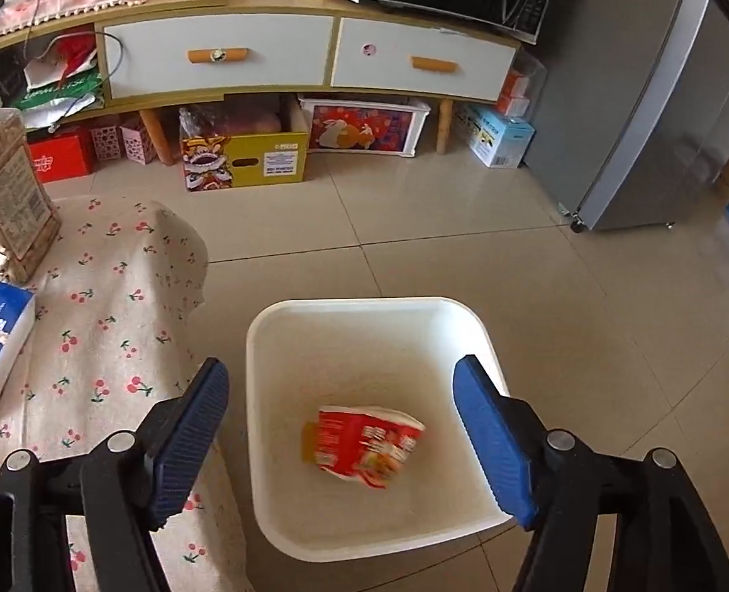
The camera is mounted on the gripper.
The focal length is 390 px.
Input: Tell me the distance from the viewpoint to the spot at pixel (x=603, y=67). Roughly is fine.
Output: It's about 732 mm away.
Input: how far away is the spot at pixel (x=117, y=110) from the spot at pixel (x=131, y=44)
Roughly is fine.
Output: Estimated: 154 mm.
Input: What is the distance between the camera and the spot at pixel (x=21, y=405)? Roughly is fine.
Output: It's roughly 181 mm from the lens.
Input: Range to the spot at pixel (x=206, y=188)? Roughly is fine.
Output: It's about 795 mm away.
